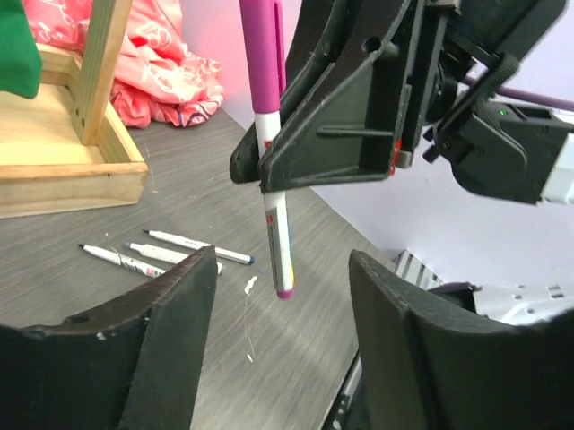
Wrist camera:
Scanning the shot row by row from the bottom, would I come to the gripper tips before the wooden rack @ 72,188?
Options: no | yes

yes

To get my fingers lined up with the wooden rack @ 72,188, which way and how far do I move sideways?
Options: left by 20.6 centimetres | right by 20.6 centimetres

left by 20.6 centimetres

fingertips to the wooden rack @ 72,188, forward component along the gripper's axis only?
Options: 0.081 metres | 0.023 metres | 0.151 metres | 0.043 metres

0.151 metres

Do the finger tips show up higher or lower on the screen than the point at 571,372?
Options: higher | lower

higher

